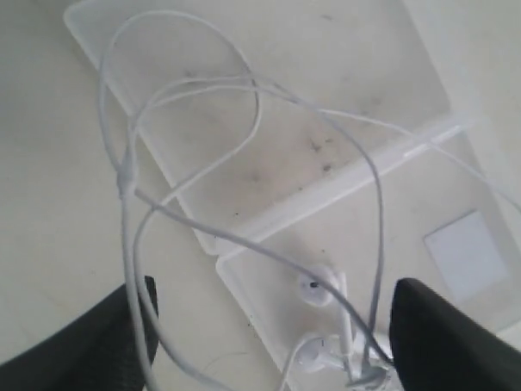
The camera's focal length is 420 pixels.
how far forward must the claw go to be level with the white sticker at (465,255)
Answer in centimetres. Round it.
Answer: 5 centimetres along the approach axis.
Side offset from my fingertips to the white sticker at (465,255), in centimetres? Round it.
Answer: Maybe 8 centimetres right.
